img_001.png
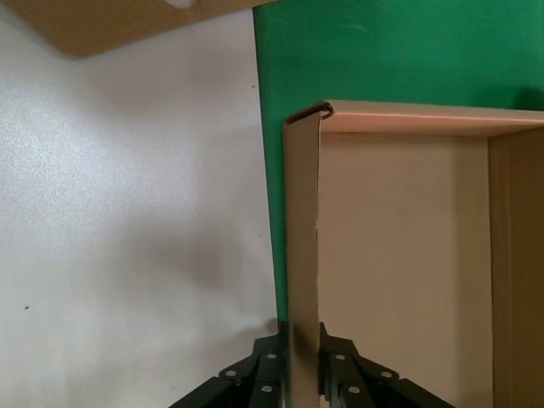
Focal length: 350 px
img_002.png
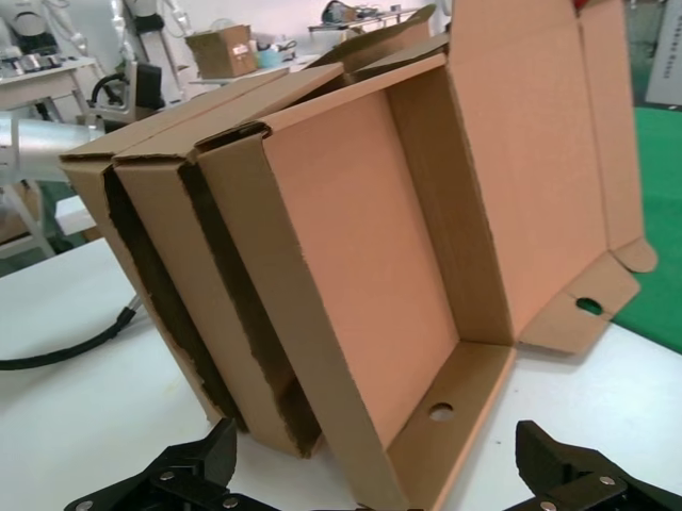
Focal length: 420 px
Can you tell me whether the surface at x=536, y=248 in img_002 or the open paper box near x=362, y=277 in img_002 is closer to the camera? the open paper box near x=362, y=277 in img_002
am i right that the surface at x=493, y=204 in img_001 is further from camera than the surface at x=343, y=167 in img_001 yes
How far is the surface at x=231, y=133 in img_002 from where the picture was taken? 178mm
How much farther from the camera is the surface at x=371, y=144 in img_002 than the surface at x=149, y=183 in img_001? 113mm
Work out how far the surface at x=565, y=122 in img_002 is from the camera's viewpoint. 370mm
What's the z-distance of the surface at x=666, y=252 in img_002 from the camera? 446mm
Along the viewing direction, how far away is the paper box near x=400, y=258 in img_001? 238mm
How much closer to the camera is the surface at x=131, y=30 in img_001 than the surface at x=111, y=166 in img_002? 39mm
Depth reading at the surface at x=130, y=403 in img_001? 177mm
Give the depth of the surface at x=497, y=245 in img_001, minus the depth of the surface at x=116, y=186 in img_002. 48mm
